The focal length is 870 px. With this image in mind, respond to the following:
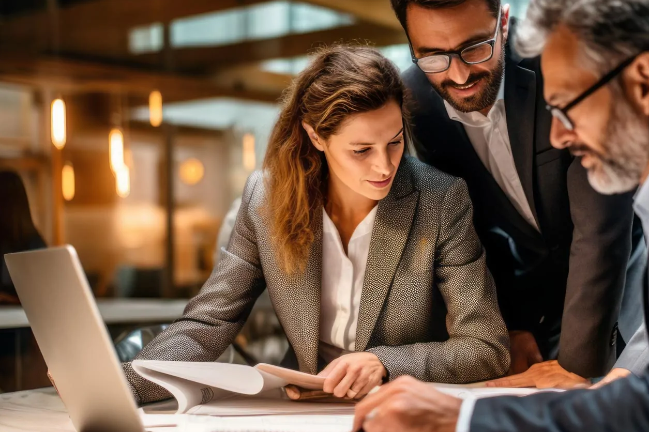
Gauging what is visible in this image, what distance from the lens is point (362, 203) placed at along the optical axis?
6.92 feet

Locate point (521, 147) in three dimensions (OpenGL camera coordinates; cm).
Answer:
(48, 17, -208)

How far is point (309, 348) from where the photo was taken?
1.96 m

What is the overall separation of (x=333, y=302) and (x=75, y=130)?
21.5 feet

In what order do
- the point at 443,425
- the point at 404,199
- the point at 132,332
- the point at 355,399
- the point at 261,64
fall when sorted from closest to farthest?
1. the point at 443,425
2. the point at 355,399
3. the point at 404,199
4. the point at 132,332
5. the point at 261,64

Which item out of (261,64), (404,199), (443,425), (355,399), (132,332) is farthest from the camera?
(261,64)

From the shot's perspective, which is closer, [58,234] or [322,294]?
[322,294]

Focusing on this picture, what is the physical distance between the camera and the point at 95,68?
836 cm

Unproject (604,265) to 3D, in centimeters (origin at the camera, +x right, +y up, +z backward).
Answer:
(61, -11, -187)

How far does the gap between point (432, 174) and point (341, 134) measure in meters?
0.27

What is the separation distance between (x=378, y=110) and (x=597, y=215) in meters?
0.53

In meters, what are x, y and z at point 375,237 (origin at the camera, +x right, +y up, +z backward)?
(0.12, -0.05, -1.97)

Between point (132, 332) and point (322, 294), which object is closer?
point (322, 294)

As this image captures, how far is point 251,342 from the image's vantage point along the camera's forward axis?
4912mm

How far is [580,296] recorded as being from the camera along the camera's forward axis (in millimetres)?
1878

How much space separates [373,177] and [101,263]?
6962mm

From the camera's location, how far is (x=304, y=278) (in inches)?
77.4

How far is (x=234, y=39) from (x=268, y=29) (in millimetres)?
416

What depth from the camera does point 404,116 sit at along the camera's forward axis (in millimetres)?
2118

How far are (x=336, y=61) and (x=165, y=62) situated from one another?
24.8 feet

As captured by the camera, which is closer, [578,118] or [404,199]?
[578,118]

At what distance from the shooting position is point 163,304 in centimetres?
548

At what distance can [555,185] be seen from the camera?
208 cm
